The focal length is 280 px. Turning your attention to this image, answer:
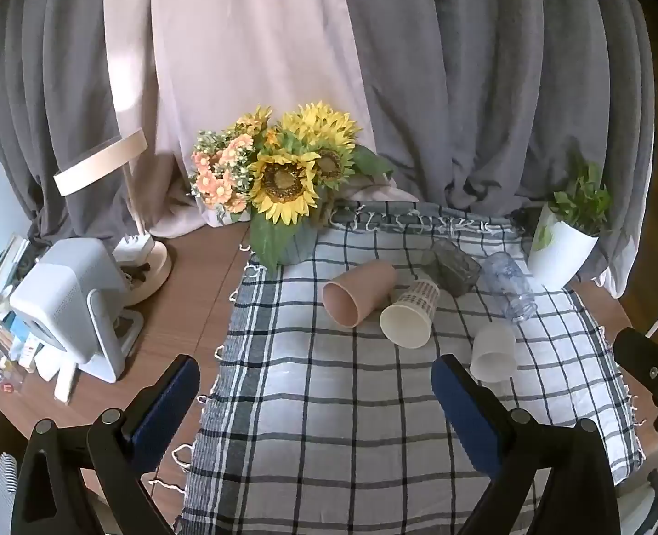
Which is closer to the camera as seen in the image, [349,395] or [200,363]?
[349,395]

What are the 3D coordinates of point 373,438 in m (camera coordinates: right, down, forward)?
(0.055, 0.201, 0.287)

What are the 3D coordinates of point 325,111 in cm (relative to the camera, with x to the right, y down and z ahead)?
(-0.4, -25.6, 41.5)

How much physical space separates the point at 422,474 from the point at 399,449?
4.5 cm

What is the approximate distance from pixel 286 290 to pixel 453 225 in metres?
0.39

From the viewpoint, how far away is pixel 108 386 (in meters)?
0.31

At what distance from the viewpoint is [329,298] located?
425 millimetres

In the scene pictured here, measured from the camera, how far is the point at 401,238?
575 millimetres

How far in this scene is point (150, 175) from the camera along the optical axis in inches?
21.42

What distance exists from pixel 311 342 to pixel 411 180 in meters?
0.45

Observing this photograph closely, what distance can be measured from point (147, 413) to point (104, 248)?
14.14 inches

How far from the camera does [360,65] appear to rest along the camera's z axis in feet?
1.48

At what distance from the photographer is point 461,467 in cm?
24.8

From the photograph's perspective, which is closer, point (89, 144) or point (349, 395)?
point (349, 395)

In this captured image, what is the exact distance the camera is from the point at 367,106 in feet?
1.69

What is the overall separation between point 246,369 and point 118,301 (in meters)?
0.22

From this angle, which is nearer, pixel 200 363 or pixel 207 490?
pixel 207 490

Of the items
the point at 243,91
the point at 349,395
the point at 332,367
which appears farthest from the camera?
the point at 243,91

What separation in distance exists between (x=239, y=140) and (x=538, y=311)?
0.58m

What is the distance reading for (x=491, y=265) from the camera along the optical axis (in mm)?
442

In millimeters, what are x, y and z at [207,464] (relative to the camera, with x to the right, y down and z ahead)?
(-143, 234, 253)

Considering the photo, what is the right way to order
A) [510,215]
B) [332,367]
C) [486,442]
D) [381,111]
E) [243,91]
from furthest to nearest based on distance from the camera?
[510,215]
[381,111]
[243,91]
[332,367]
[486,442]

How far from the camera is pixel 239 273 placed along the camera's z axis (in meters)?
0.51
